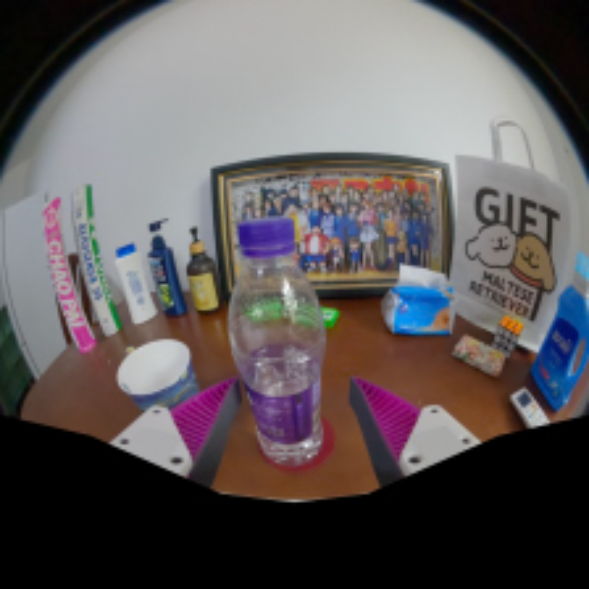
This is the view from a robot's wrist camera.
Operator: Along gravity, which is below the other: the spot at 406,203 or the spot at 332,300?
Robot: spot at 332,300
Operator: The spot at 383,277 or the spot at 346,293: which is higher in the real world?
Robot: spot at 383,277
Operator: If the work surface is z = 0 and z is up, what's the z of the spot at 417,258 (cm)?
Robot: 9.1
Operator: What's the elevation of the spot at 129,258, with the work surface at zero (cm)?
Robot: 17.0
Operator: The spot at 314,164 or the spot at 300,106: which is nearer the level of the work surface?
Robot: spot at 314,164
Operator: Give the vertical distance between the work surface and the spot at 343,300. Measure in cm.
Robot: 0.0
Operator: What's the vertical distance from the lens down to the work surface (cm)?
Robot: 24.5
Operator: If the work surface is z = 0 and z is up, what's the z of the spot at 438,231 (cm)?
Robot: 16.3
